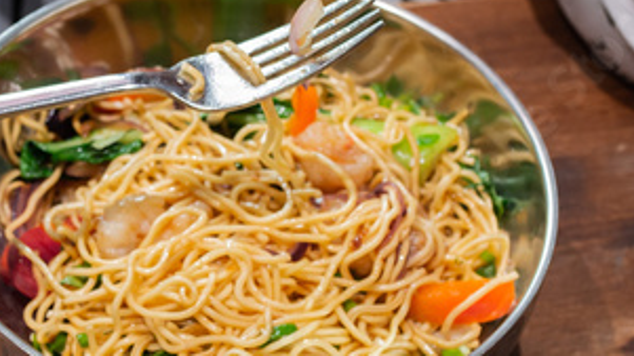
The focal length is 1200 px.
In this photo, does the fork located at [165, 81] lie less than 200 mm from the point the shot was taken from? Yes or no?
no

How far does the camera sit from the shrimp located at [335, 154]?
330 mm

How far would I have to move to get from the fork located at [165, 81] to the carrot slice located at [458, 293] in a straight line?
92 mm

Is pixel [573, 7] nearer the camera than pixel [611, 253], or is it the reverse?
pixel [611, 253]

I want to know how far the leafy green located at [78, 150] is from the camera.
337 mm

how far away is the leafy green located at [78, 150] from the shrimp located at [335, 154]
72 mm

